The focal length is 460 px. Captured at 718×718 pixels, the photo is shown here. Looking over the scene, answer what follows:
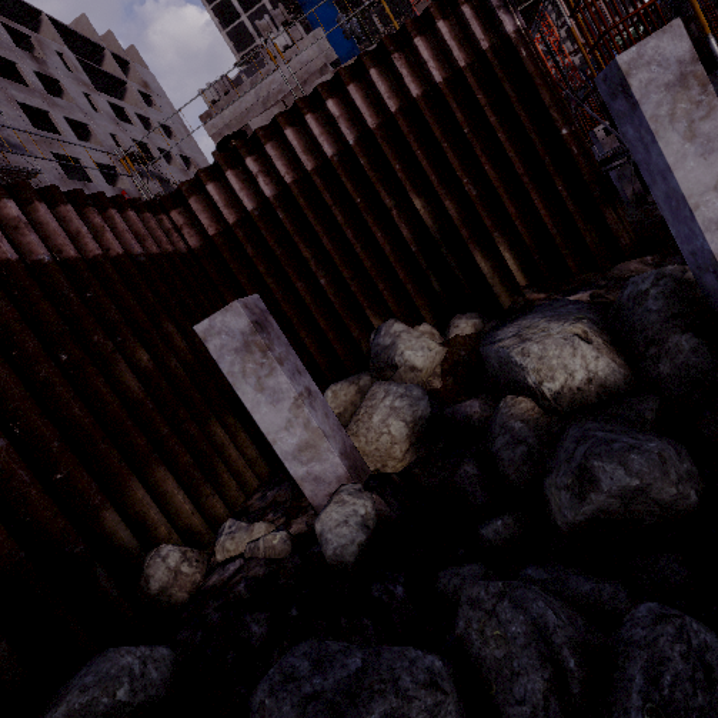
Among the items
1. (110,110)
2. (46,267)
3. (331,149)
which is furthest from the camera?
(110,110)

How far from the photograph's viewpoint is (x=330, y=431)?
550 centimetres

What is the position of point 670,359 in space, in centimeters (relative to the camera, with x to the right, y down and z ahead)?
(359, 0, 498)

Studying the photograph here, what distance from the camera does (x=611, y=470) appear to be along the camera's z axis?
3498mm

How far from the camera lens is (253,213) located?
949 cm

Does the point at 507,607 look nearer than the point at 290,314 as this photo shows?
Yes

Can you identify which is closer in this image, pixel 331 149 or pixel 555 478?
pixel 555 478

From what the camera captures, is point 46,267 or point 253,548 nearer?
point 253,548

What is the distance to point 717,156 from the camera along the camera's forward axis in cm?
387

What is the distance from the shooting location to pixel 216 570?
5616 mm

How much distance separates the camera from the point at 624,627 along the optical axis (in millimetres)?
2783

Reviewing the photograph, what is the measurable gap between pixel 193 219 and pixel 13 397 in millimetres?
5780

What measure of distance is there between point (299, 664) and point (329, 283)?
7306mm

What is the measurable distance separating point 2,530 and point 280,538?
2.49 metres

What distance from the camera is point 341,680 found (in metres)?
3.13

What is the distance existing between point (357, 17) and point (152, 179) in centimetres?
2242

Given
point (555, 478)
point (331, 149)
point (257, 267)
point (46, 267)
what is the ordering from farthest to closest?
1. point (257, 267)
2. point (331, 149)
3. point (46, 267)
4. point (555, 478)

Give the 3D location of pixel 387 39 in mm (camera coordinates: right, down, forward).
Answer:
(551, -6012, 8181)

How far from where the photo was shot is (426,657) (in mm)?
3157

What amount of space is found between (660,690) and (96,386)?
6.39m

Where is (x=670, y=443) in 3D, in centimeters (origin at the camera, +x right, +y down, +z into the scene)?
(268, 72, 376)

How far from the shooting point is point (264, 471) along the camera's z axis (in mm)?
8439

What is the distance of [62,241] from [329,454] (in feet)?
16.6
